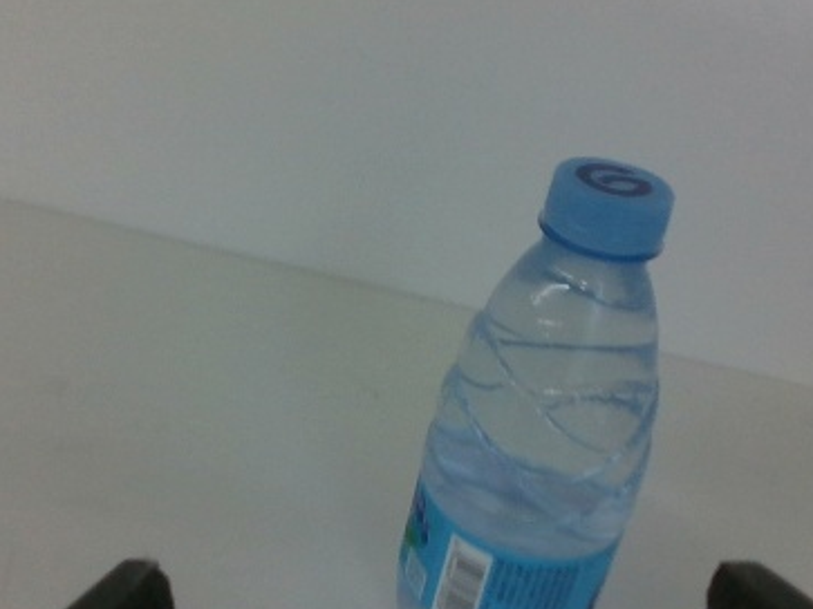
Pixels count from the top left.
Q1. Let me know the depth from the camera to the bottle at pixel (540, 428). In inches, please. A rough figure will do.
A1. 10 in

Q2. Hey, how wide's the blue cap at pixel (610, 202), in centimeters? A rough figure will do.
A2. 3 cm

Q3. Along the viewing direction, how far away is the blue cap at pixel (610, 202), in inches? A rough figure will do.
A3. 9 in

